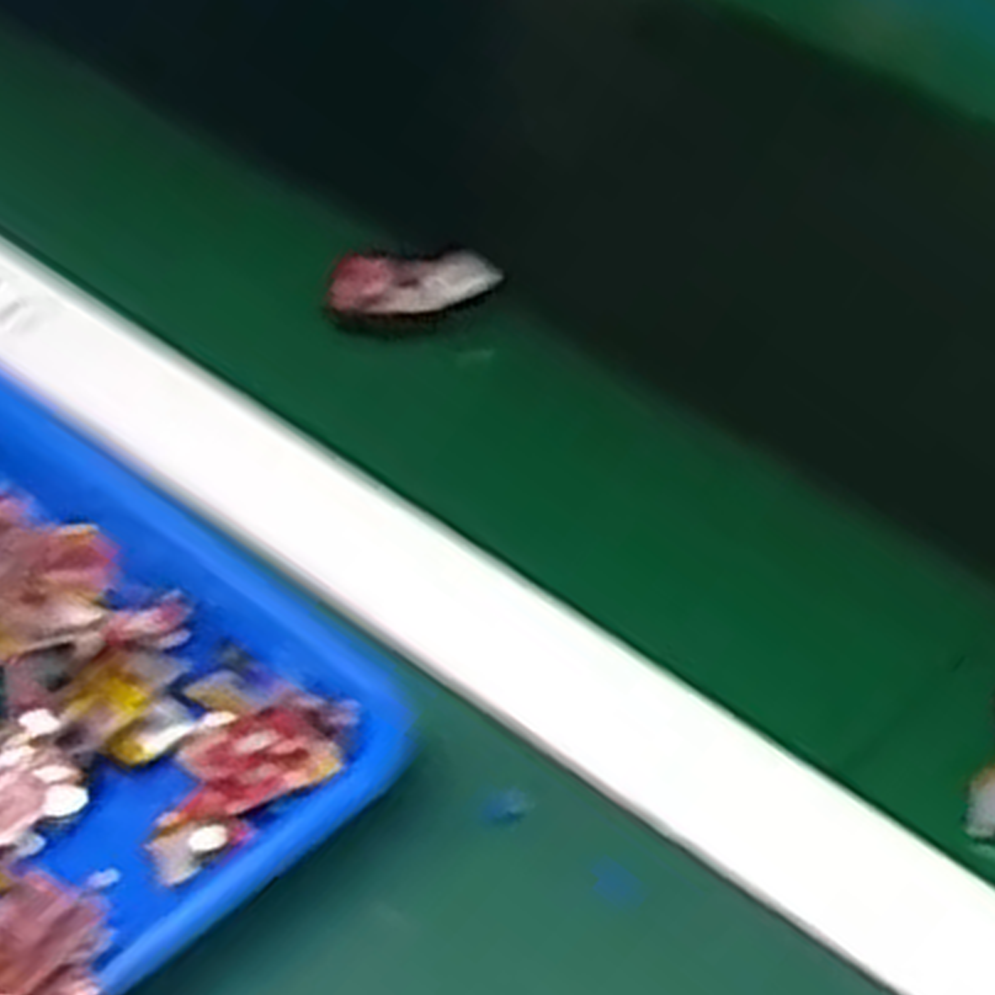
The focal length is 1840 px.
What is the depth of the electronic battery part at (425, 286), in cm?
66.2
